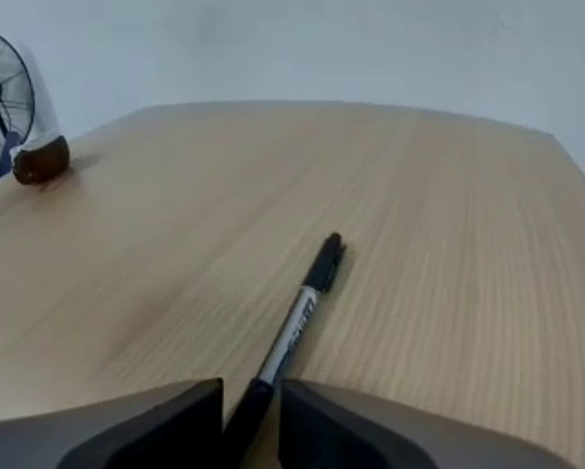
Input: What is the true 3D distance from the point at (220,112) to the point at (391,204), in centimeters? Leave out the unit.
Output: 45.4
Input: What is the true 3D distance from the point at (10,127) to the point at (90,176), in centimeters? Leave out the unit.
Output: 158.4
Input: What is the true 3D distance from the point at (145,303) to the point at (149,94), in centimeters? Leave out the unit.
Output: 82.3
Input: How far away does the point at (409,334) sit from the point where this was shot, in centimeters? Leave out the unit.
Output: 16.1
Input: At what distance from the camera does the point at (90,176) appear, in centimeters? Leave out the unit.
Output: 37.4
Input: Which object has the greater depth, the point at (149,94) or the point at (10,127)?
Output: point at (10,127)
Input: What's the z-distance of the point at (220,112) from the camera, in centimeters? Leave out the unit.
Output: 56.6
